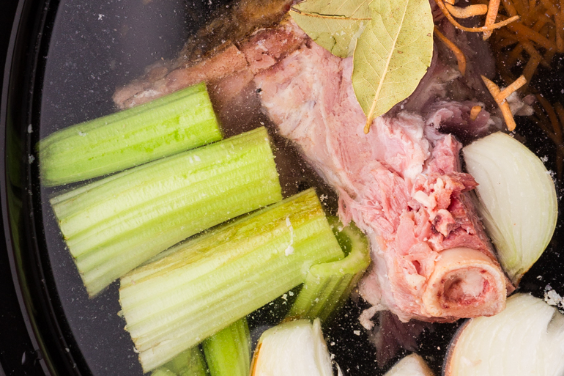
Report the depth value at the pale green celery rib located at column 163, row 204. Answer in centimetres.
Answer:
32.7 centimetres.
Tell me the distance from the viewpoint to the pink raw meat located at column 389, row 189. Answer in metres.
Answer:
0.316 metres.
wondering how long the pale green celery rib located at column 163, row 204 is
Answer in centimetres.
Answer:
7.8 centimetres.
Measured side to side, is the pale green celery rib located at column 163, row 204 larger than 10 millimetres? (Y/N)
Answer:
Y.
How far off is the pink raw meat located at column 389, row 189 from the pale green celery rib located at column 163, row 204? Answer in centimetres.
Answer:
8.0 centimetres.
